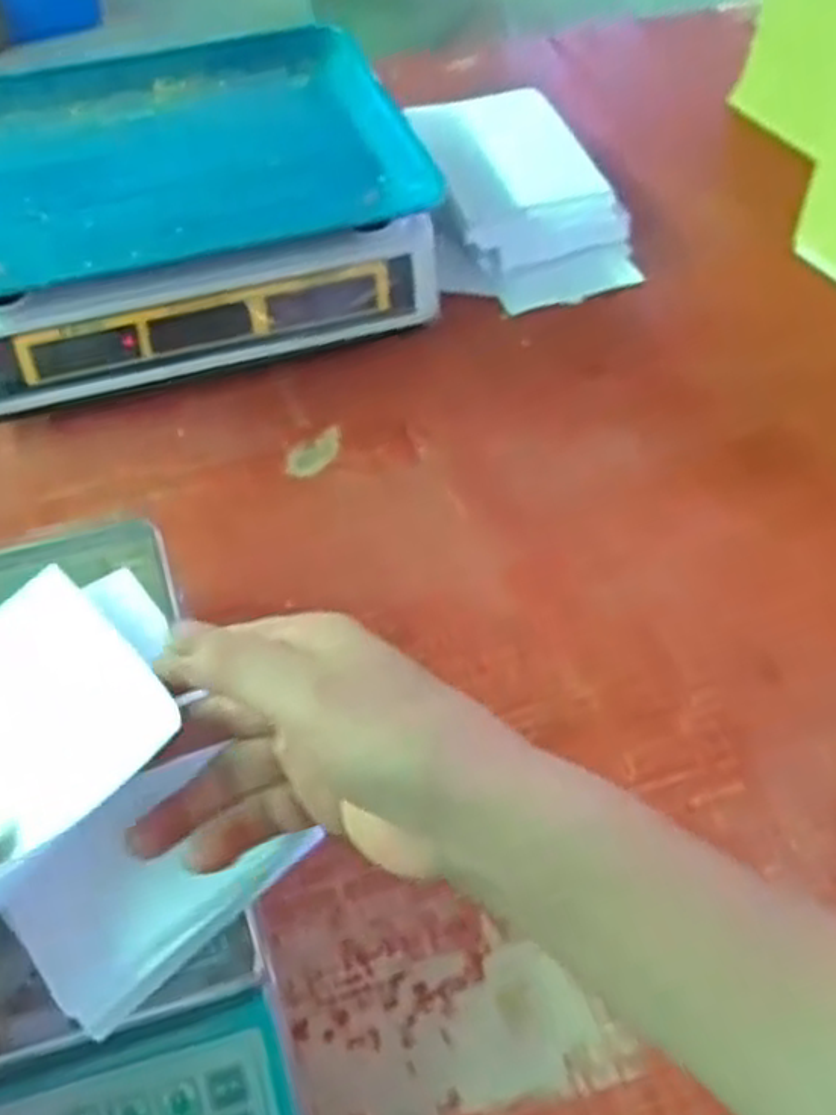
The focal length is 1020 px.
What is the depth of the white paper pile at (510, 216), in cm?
77.4
